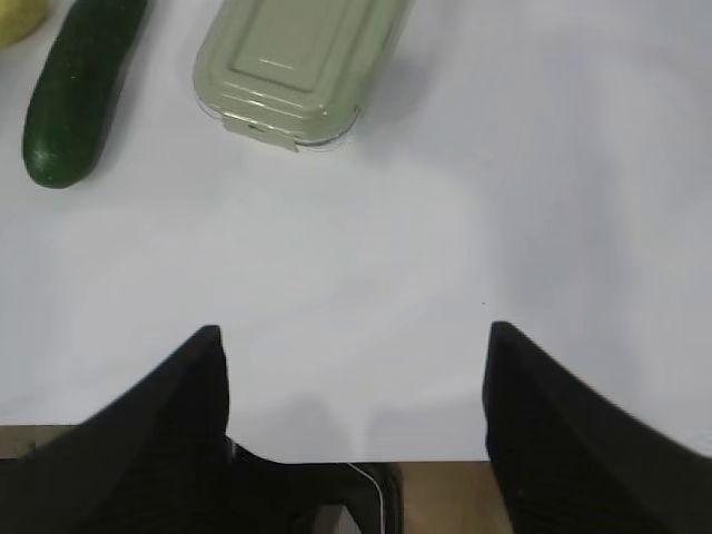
As the crow flies, the surface at [25, 152] to the lemon at [17, 17] is 11 centimetres.
The depth of the lemon at [17, 17] is 38 centimetres.
The surface at [287, 453] sits 33 centimetres from the camera.
The surface at [434, 433] has a depth from the camera of 32 centimetres.
In this image, the depth of the surface at [473, 233] is roughly 35 centimetres.
Relative to the camera, the surface at [471, 181] sits at a depth of 35 centimetres.
Taking depth into account, the surface at [473, 233] and the surface at [287, 453] are 18 centimetres apart.
